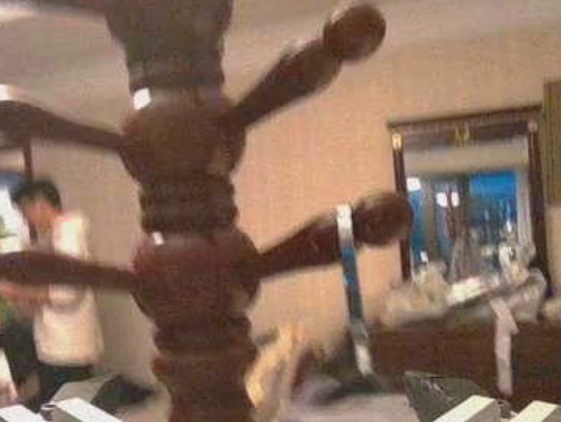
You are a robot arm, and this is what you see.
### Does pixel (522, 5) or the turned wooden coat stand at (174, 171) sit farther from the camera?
Pixel (522, 5).

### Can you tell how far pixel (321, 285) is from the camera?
354cm.

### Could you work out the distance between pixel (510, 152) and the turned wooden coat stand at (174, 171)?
310cm.

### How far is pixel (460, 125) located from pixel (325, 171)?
75cm.

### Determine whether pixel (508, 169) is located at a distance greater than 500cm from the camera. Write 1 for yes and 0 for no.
0

